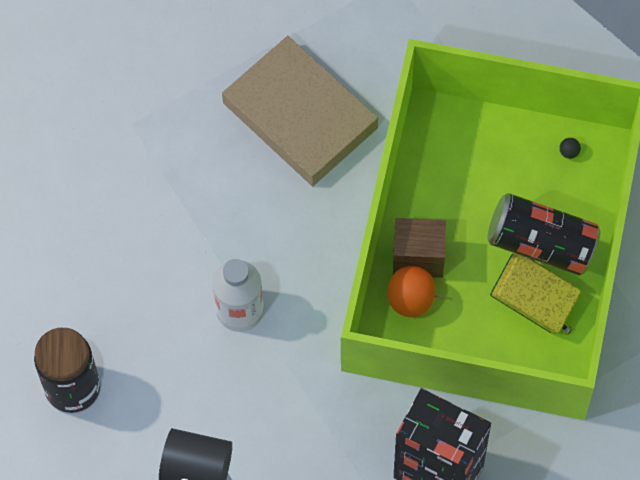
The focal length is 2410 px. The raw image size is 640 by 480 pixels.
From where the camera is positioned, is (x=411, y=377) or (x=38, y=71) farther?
(x=38, y=71)

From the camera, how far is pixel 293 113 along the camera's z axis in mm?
3027

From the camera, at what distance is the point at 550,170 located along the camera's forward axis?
3026mm

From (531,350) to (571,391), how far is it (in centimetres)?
12.9

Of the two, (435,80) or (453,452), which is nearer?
(453,452)

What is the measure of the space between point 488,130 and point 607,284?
1.011 ft

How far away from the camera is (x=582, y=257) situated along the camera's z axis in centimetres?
286.4

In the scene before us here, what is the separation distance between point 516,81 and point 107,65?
1.727 feet

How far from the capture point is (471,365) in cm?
281.2

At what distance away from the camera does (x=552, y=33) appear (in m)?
3.103

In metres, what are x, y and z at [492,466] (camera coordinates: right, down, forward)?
(0.206, 0.271, 2.883)

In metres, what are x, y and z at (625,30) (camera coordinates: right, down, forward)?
(0.483, -0.331, 3.811)

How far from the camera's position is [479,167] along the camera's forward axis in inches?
119.24

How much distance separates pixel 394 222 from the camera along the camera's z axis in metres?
3.001

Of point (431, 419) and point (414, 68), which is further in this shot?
point (414, 68)

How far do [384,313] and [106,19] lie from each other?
54.1cm

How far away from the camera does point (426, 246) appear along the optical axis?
2918 millimetres

